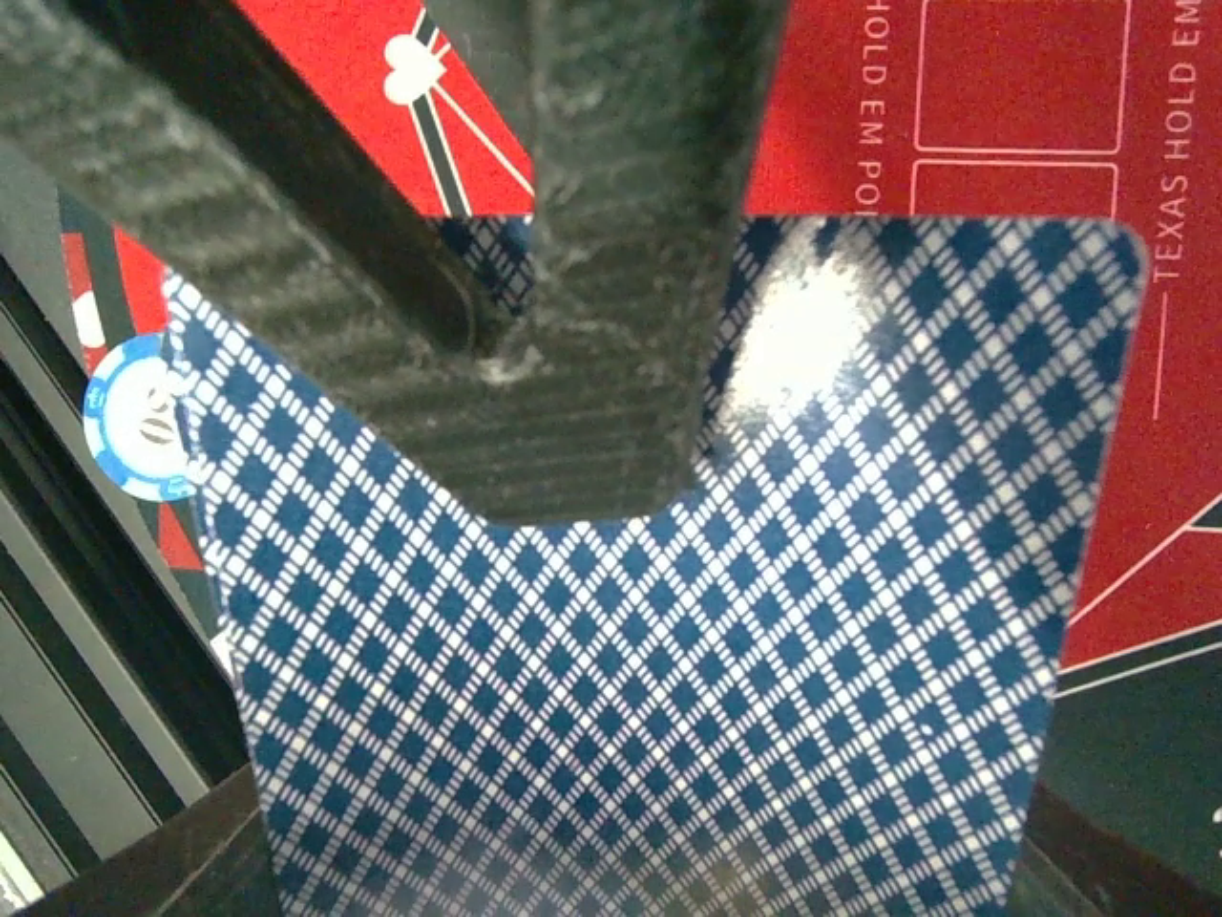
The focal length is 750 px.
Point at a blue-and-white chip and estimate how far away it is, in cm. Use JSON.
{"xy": [134, 438], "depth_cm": 17.6}
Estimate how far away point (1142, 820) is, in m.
0.17
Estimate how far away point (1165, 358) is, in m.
0.17
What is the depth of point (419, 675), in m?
0.06
